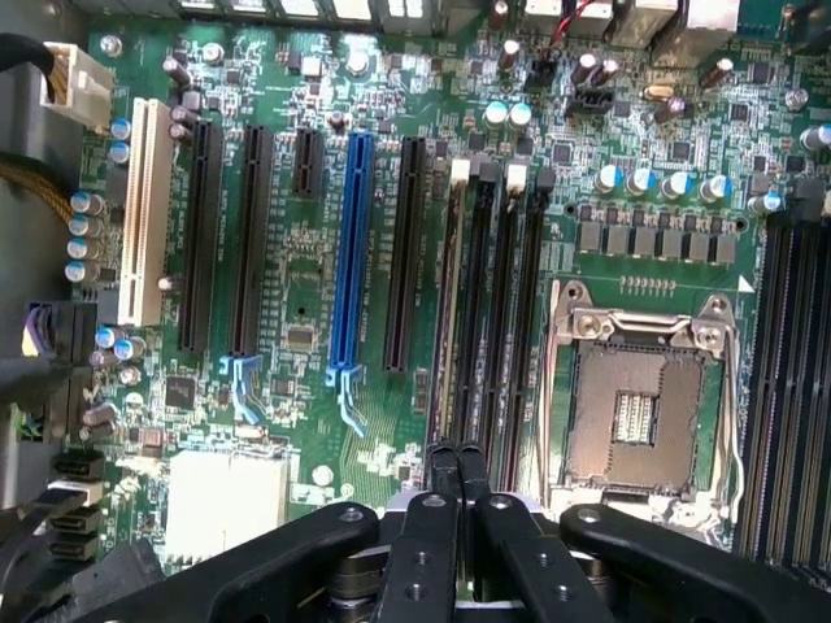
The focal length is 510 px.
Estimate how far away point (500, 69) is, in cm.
20.0
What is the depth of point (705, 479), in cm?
20.0
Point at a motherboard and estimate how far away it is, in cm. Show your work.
Position in the image: (361, 249)
Endpoints: (75, 295), (763, 272)
Size in the image = sqrt((763 - 75)**2 + (295 - 272)**2) = 688 px
Real size ~ 27.6 cm
Depth = focal length * real size / size in the image = 510 * 27.6 / 688 = 20.5 cm
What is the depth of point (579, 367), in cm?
20.1
